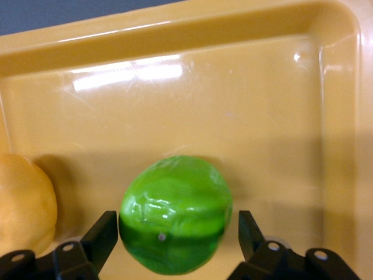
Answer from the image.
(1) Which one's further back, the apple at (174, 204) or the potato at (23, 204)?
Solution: potato
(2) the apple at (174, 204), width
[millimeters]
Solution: 63
